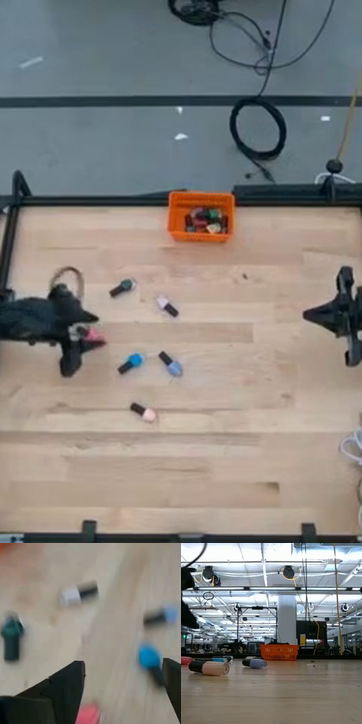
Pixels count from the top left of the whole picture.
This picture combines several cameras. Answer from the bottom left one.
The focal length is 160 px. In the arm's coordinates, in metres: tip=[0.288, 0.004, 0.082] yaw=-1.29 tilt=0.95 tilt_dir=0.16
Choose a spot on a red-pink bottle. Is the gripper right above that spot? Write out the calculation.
Red-pink bottle: at (89, 713)
Spot straight below the gripper: (103, 697)
Error right in the image ≈ -0.016 m
Error up in the image ≈ -0.017 m
Image right, in the arm's axes = (cos(yaw), sin(yaw)) = (cos(-1.29), sin(-1.29)) = (0.277, -0.961)
Image up, in the arm's axes = (-sin(yaw), cos(yaw)) = (0.961, 0.277)
Move = error right × image right + error up × image up = -0.016 × (0.277, -0.961) + (-0.017) × (0.961, 0.277) = (-0.021, 0.011) m
Target = tip + move = (0.288, 0.004) + (-0.021, 0.011) = (0.267, 0.015) m
Length of the move = √((-0.021)² + 0.011²) = 0.024 m
Lined up (within 0.02 m)? 0.024 ≥ 0.02, so no
